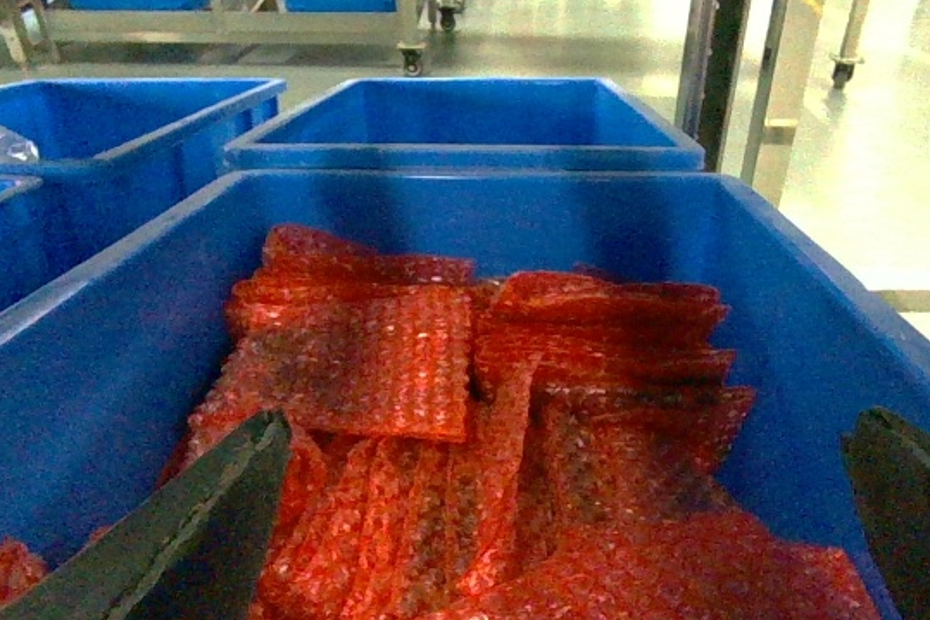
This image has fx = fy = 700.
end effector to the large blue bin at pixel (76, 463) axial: 12.4cm
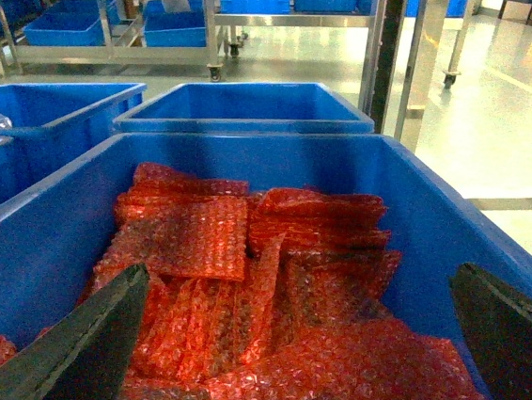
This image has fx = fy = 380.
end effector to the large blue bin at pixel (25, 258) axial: 13.4cm
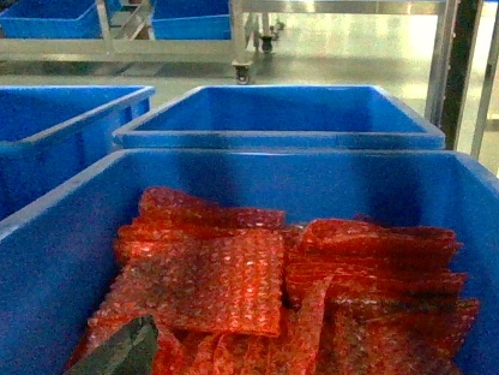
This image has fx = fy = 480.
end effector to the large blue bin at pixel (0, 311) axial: 13.3cm
